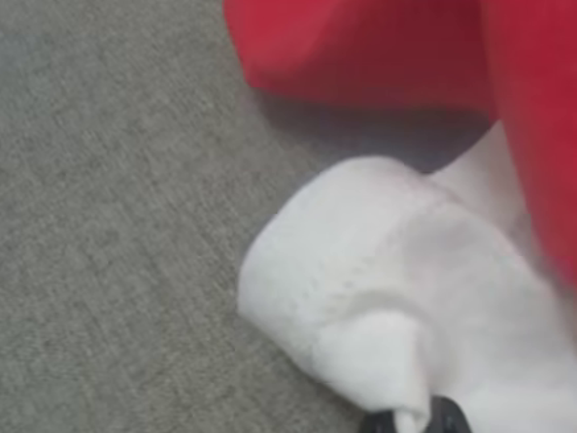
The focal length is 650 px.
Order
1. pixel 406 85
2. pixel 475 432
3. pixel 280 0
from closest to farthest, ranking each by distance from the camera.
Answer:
pixel 475 432 → pixel 406 85 → pixel 280 0

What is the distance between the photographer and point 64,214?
6.11 inches

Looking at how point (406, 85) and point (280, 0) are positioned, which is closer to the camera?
point (406, 85)

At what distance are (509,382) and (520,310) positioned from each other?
11mm

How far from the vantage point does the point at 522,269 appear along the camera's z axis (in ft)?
0.326

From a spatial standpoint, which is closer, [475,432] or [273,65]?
[475,432]

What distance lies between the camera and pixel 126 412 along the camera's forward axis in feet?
0.381

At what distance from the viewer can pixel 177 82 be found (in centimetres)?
17.9

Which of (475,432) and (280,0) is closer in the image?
(475,432)

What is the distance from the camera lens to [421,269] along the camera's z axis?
100 millimetres

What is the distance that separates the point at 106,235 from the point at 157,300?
0.92 inches

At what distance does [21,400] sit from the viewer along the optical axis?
0.124m

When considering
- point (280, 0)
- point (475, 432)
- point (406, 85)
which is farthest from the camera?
point (280, 0)

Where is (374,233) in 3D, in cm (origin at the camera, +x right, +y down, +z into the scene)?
(1.3, 0.2, 10.1)

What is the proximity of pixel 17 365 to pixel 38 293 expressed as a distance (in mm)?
17

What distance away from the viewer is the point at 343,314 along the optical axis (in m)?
0.099

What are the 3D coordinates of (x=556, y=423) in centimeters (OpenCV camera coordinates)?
(3.9, 3.0, 8.8)

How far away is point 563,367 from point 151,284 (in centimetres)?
8.1

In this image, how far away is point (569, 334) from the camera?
0.095m

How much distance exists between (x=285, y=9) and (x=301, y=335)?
83mm

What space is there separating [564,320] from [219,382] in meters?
0.060

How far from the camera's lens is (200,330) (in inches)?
4.87

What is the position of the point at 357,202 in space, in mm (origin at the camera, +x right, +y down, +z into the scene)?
(11, -2, 104)
